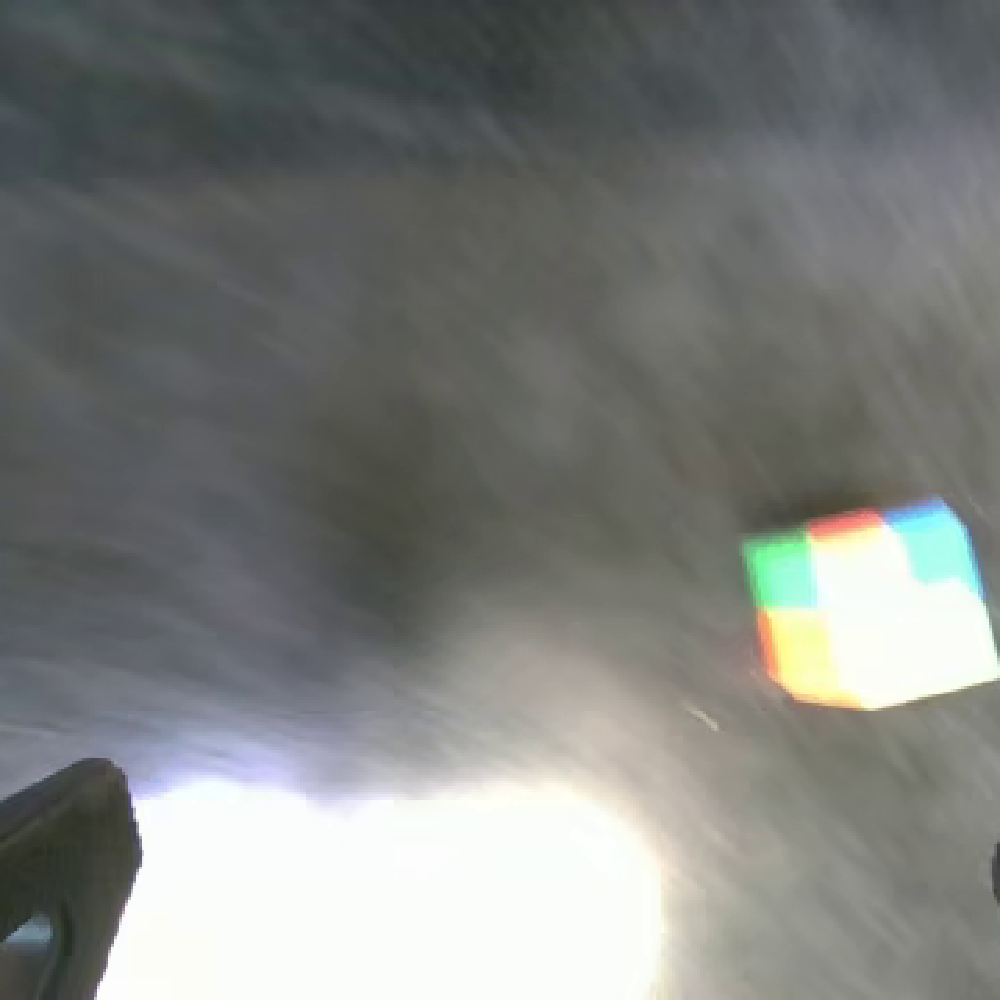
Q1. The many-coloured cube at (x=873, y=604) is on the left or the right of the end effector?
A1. right

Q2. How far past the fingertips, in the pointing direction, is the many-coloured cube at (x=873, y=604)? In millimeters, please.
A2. 158

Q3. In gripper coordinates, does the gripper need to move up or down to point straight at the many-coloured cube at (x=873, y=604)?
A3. down

